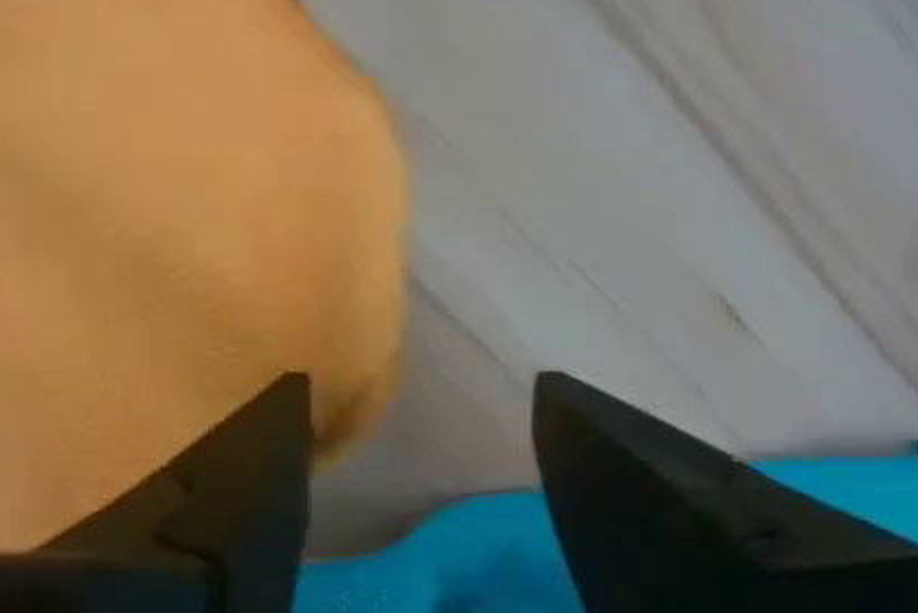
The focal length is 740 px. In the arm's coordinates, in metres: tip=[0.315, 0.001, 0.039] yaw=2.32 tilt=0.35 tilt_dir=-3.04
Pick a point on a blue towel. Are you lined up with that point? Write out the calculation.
Blue towel: pixel (453, 605)
Spot straight below the gripper: (341, 328)
Error right in the picture ≈ 0.024 m
Error up in the picture ≈ -0.063 m
Picture right, in the arm's axes = (cos(yaw), sin(yaw)) = (cos(2.32), sin(2.32)) = (-0.681, 0.732)
Picture up, in the arm's axes = (-sin(yaw), cos(yaw)) = (-0.732, -0.681)
Move = error right · picture right + error up · picture up = 0.024 · (-0.681, 0.732) + (-0.063) · (-0.732, -0.681) = (0.030, 0.060) m
Goal = tip + move = (0.315, 0.001) + (0.030, 0.060) = (0.345, 0.061) m
Length of the move = √(0.030² + 0.060²) = 0.067 m
Lined up (within 0.02 m)? 0.067 ≥ 0.02, so no
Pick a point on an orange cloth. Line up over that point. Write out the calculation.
Orange cloth: pixel (16, 202)
Spot straight below the gripper: (341, 328)
Error right in the picture ≈ -0.069 m
Error up in the picture ≈ 0.029 m
Picture right, in the arm's axes = (cos(yaw), sin(yaw)) = (cos(2.32), sin(2.32)) = (-0.681, 0.732)
Picture up, in the arm's axes = (-sin(yaw), cos(yaw)) = (-0.732, -0.681)
Move = error right · picture right + error up · picture up = -0.069 · (-0.681, 0.732) + 0.029 · (-0.732, -0.681) = (0.026, -0.070) m
Goal = tip + move = (0.315, 0.001) + (0.026, -0.070) = (0.341, -0.069) m
Length of the move = √(0.026² + (-0.070)²) = 0.075 m
Already lined up (within 0.02 m)? 0.075 ≥ 0.02, so no
